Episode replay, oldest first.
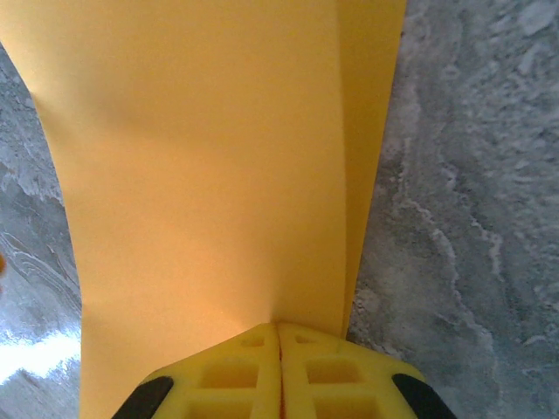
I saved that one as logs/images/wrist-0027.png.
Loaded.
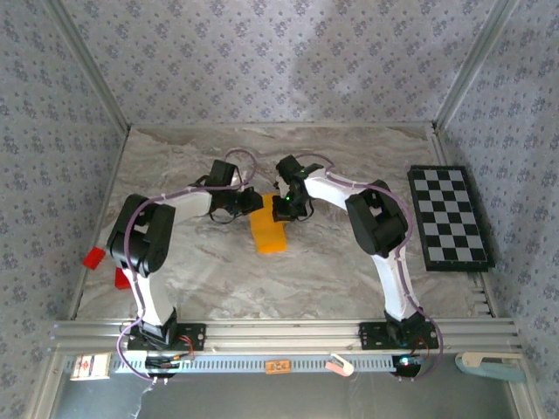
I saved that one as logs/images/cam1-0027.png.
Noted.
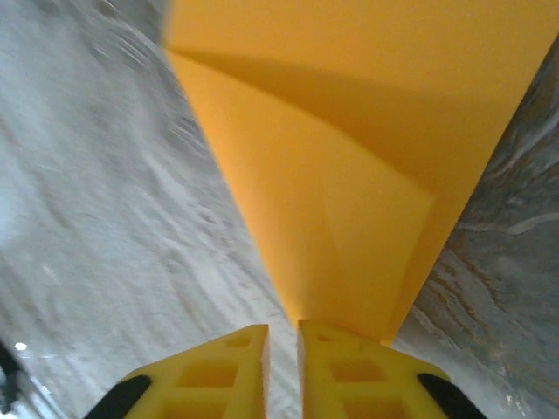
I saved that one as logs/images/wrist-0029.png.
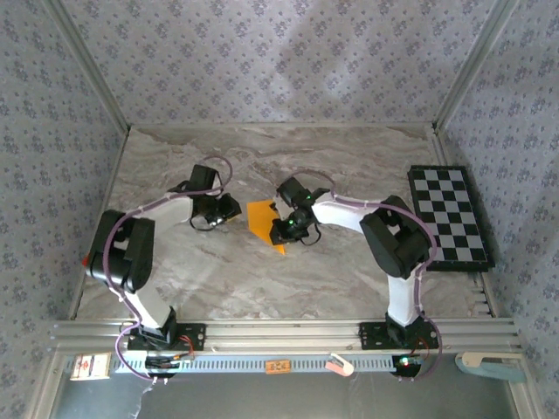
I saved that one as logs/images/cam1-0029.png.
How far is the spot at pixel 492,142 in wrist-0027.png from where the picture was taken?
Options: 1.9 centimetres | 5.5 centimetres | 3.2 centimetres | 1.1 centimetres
5.5 centimetres
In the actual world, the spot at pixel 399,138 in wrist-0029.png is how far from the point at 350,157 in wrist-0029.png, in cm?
1.3 centimetres.
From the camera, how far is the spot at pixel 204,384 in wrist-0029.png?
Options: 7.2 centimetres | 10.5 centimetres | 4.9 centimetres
7.2 centimetres
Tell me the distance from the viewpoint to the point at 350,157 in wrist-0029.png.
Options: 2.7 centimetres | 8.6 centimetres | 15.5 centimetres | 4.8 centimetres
8.6 centimetres
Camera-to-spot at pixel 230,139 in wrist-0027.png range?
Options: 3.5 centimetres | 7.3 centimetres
7.3 centimetres
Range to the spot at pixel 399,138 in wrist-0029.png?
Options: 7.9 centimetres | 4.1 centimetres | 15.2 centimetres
7.9 centimetres
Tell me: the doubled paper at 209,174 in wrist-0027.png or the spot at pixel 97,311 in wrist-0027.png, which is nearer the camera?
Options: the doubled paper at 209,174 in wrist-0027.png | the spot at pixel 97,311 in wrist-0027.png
the doubled paper at 209,174 in wrist-0027.png
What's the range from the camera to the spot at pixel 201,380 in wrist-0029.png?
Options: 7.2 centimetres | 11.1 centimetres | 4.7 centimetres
7.2 centimetres
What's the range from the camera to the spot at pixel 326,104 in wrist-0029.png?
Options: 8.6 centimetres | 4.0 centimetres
8.6 centimetres
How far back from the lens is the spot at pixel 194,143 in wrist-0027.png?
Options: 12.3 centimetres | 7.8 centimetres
7.8 centimetres
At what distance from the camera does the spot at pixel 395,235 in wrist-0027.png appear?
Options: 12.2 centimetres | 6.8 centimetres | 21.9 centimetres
6.8 centimetres
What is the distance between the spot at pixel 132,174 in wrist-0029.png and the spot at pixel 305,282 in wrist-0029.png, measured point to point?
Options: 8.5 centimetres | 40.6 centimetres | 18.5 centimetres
8.5 centimetres
